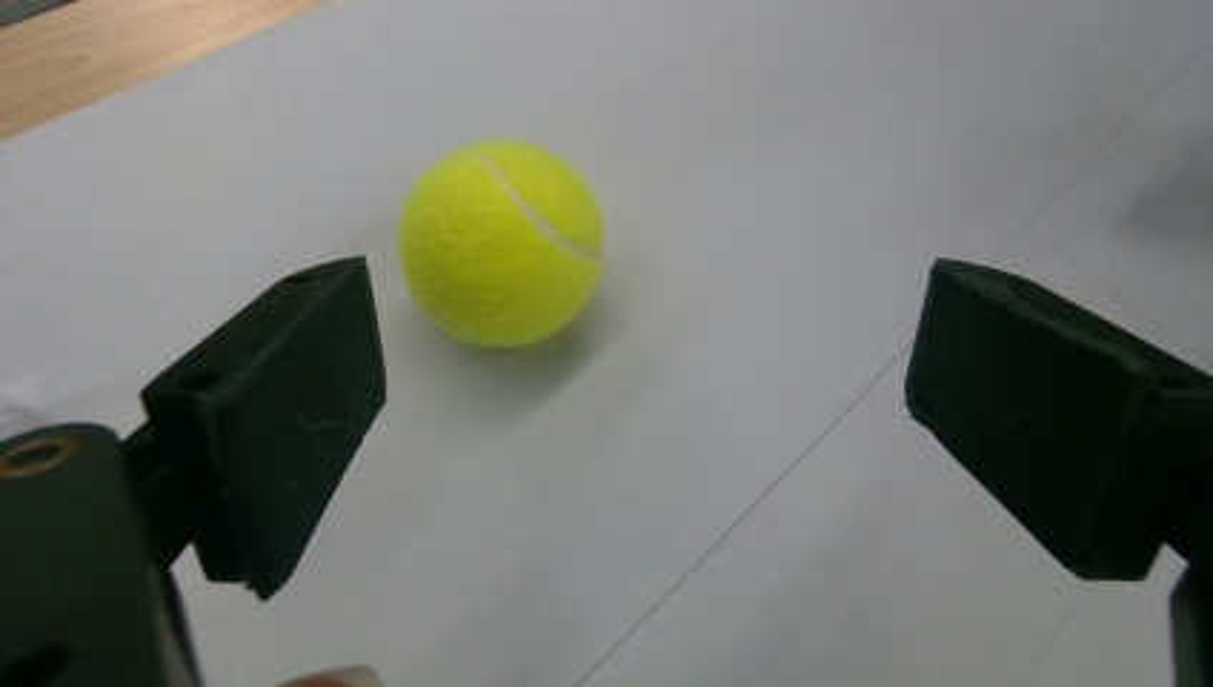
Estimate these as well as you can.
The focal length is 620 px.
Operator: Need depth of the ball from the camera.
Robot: Around 17.2 cm.
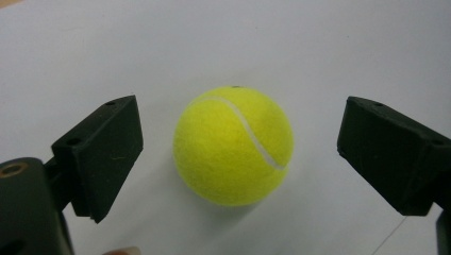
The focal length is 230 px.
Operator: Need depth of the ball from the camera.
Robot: Around 10.0 cm.
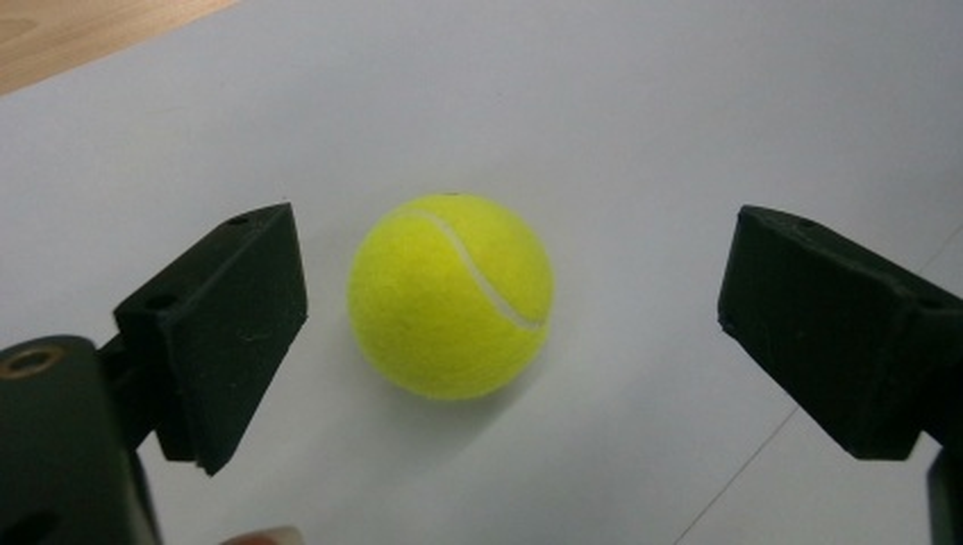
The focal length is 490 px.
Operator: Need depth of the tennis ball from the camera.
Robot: Around 13.1 cm.
